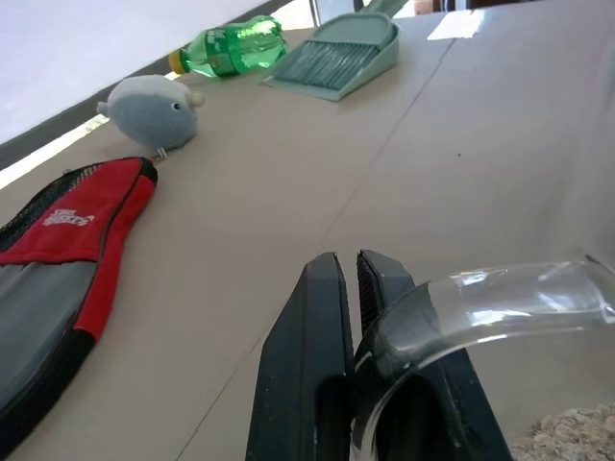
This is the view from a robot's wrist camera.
**Are the camera and the little oatmeal near (567,437) separated by more than 2in? Answer yes or no.**
yes

**Estimate the true distance between the little oatmeal near (567,437) and the point at (503,60). Roughly is fine.**
14in

**How much extra depth does the point at (449,103) have over the point at (276,363)? Roughly is fine.**
11in

**How far is the point at (183,132) from where the picture was taken? Roughly is fine.**
15in

**From where this photo was taken, how far away is the point at (57,344)? Roughly is fine.**
8in

**In this picture, how far from the camera is the point at (503,60)? Roughly is fine.**
15in

**Tell me how far into the scene the point at (60,59) sits, measured from the camera. Roughly is fine.**
23in

**Depth to the point at (593,440), please. Roughly is fine.**
5in

